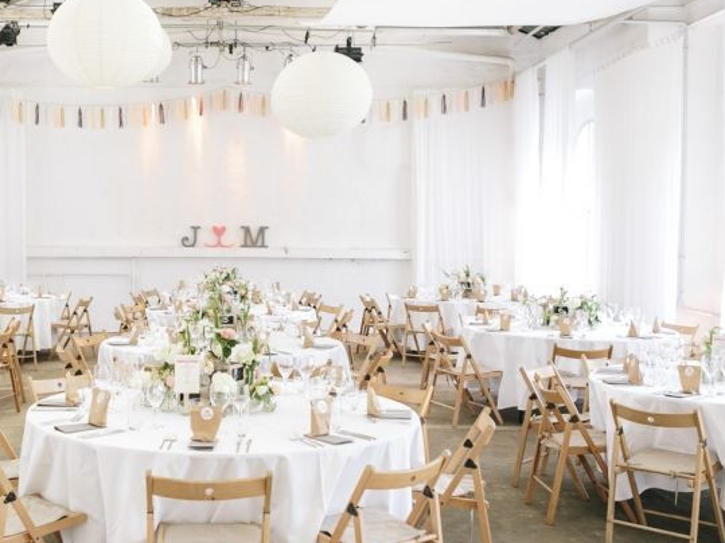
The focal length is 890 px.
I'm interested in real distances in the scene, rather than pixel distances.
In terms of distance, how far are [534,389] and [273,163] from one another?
8.67 meters

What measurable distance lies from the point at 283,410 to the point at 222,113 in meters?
9.81

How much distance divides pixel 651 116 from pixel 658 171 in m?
0.63

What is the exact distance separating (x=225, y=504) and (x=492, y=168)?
10.8 metres

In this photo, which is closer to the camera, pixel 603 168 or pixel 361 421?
pixel 361 421

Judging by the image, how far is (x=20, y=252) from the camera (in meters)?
13.0

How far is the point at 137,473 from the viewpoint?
11.9ft

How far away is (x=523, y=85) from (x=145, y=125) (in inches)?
222

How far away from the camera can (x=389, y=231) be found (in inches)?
551

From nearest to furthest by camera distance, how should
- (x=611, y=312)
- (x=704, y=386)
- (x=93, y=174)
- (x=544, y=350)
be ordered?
(x=704, y=386) → (x=544, y=350) → (x=611, y=312) → (x=93, y=174)

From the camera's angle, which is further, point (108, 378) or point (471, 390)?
point (471, 390)

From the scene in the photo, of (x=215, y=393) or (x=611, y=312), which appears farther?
(x=611, y=312)

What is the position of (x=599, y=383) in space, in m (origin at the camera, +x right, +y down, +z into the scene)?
(1.43, 0.69, 5.76)

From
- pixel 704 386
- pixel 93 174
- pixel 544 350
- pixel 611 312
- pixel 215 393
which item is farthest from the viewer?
pixel 93 174

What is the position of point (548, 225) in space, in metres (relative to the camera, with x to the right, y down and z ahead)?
(2.36, -0.60, 12.03)

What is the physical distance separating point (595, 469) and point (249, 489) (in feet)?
12.6

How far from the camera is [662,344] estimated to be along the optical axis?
7.58 meters

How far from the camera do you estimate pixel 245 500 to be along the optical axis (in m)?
3.75

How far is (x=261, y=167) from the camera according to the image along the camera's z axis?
45.1 ft

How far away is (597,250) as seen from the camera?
1096cm

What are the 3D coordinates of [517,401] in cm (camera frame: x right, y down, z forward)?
(130, 112, 794)

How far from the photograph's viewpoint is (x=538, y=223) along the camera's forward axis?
12415mm

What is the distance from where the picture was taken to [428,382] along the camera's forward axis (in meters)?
9.12
